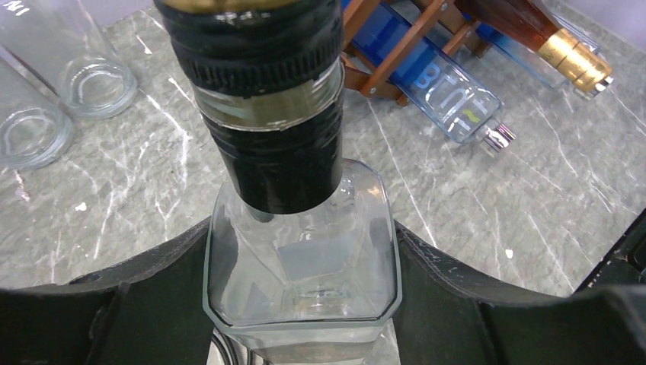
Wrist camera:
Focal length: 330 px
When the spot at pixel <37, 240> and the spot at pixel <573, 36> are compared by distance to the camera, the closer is the spot at pixel <573, 36>.
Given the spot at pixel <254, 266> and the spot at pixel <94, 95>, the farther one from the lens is the spot at pixel <94, 95>.
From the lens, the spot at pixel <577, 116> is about 18 in away.
